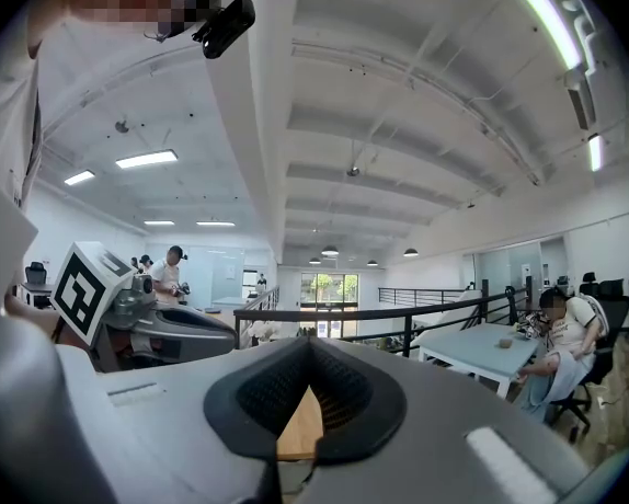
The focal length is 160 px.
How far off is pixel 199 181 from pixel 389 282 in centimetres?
875.9

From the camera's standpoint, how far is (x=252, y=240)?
222.33 inches

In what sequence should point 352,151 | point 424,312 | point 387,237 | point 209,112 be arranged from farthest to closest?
point 387,237 → point 352,151 → point 209,112 → point 424,312

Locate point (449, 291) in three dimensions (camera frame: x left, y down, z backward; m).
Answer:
(-4.759, 1.393, -4.835)

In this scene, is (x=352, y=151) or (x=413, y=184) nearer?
(x=352, y=151)

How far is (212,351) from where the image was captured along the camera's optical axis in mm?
147

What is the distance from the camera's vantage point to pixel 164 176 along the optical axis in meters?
3.12

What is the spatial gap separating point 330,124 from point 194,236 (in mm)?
5693

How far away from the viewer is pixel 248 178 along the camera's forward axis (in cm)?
135.3

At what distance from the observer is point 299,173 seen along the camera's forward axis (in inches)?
139.63

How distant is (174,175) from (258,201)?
342.8 centimetres

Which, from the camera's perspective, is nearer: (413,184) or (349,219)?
(413,184)

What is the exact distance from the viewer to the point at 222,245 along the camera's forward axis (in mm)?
5427

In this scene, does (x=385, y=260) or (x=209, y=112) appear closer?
(x=209, y=112)

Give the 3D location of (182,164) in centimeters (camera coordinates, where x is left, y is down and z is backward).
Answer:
(294.4, -196.8, -285.3)

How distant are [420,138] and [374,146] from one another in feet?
2.78

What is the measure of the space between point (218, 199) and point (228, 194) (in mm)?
560

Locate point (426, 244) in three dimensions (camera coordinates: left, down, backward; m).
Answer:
(-4.481, -0.288, -5.919)

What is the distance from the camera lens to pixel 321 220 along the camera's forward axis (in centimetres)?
619.4

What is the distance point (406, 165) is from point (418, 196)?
1366mm

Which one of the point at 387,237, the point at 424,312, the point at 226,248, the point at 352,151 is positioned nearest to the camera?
the point at 424,312

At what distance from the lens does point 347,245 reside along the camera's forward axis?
7611 mm

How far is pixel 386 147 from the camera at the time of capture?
2.48 metres
